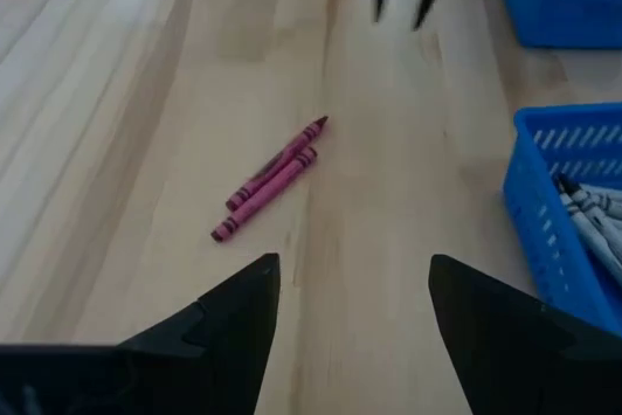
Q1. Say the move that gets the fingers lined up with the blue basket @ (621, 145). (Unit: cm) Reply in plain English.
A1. The move is 15.4 centimetres right and 1.7 centimetres up.

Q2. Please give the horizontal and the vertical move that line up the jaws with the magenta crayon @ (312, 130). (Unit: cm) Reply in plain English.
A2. Needs 1.8 centimetres left and 1.8 centimetres up to point at the magenta crayon @ (312, 130).

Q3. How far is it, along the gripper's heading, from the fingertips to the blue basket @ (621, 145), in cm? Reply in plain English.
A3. Roughly 11.1 centimetres ahead of the tips.

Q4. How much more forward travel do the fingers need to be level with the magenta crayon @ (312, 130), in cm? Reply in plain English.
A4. That'd be 15.5 centimetres.

